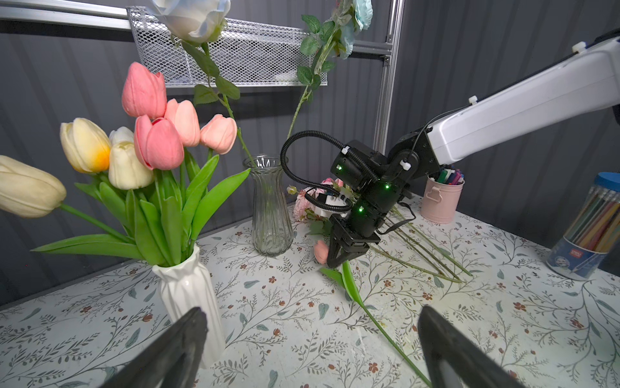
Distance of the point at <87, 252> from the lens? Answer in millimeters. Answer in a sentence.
The depth of the point at <87, 252> is 200 mm.
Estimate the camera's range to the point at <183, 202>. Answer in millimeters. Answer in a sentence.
Seen from the camera, the point at <183, 202> lies at a depth of 245 mm.
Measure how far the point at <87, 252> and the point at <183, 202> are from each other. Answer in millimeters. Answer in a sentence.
The point at <87, 252> and the point at <183, 202> are 88 mm apart.
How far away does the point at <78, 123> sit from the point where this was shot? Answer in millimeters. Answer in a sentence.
The point at <78, 123> sits 184 mm from the camera.
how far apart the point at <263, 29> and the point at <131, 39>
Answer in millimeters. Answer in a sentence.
In the real scene, the point at <263, 29> and the point at <131, 39> are separated by 257 mm, point to point.
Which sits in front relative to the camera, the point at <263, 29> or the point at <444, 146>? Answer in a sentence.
Between the point at <263, 29> and the point at <444, 146>, the one closer to the camera is the point at <444, 146>.
